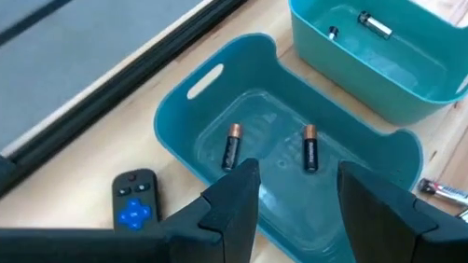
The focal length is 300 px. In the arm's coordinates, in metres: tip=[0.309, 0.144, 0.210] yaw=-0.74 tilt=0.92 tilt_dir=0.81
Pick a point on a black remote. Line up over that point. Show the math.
Black remote: pixel (136, 216)
Where the gripper would land: (283, 244)
Gap right in the picture ≈ -0.128 m
Gap up in the picture ≈ 0.031 m
Picture right, in the arm's axes = (cos(yaw), sin(yaw)) = (cos(-0.74), sin(-0.74)) = (0.738, -0.674)
Picture up, in the arm's axes = (-sin(yaw), cos(yaw)) = (0.674, 0.738)
Move = gap right · picture right + gap up · picture up = -0.128 · (0.738, -0.674) + 0.031 · (0.674, 0.738) = (-0.074, 0.109) m
Goal = tip + move = (0.309, 0.144) + (-0.074, 0.109) = (0.235, 0.253) m
Distance to move = √((-0.074)² + 0.109²) = 0.132 m
Lined up already (within 0.02 m)? 0.132 ≥ 0.02, so no
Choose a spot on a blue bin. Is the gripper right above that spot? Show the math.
Blue bin: pixel (410, 73)
Where the gripper would land: (283, 244)
Gap right in the picture ≈ 0.165 m
Gap up in the picture ≈ 0.211 m
Picture right, in the arm's axes = (cos(yaw), sin(yaw)) = (cos(-0.74), sin(-0.74)) = (0.738, -0.674)
Picture up, in the arm's axes = (-sin(yaw), cos(yaw)) = (0.674, 0.738)
Move = gap right · picture right + gap up · picture up = 0.165 · (0.738, -0.674) + 0.211 · (0.674, 0.738) = (0.264, 0.045) m
Goal = tip + move = (0.309, 0.144) + (0.264, 0.045) = (0.573, 0.189) m
Distance to move = √(0.264² + 0.045²) = 0.268 m
Lined up (within 0.02 m)? 0.268 ≥ 0.02, so no
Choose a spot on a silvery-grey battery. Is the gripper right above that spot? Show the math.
Silvery-grey battery: pixel (455, 195)
Where the gripper would land: (283, 244)
Gap right in the picture ≈ 0.177 m
Gap up in the picture ≈ 0.057 m
Picture right, in the arm's axes = (cos(yaw), sin(yaw)) = (cos(-0.74), sin(-0.74)) = (0.738, -0.674)
Picture up, in the arm's axes = (-sin(yaw), cos(yaw)) = (0.674, 0.738)
Move = gap right · picture right + gap up · picture up = 0.177 · (0.738, -0.674) + 0.057 · (0.674, 0.738) = (0.169, -0.077) m
Goal = tip + move = (0.309, 0.144) + (0.169, -0.077) = (0.478, 0.067) m
Distance to move = √(0.169² + (-0.077)²) = 0.186 m
Lined up (within 0.02 m)? 0.186 ≥ 0.02, so no
